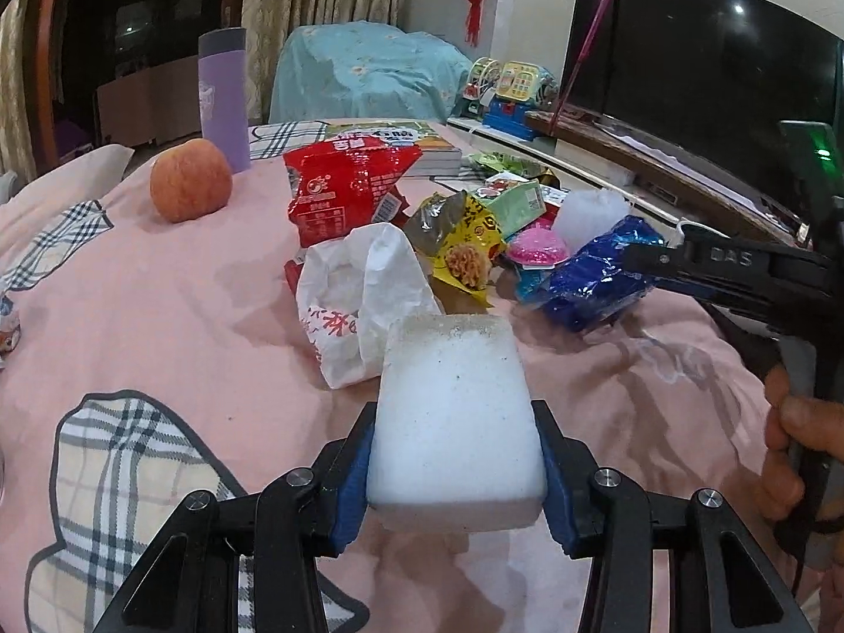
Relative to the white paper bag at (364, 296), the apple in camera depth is farther.
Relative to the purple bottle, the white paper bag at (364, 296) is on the right in the image.
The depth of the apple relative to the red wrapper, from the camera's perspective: farther.
